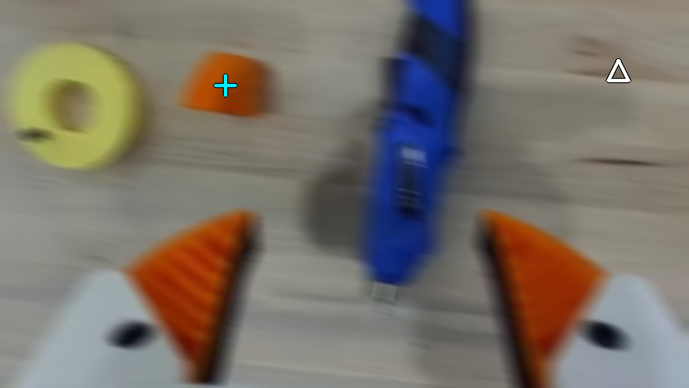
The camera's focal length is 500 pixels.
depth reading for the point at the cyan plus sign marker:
290 millimeters
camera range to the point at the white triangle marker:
351 millimeters
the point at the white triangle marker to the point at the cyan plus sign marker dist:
271 millimeters
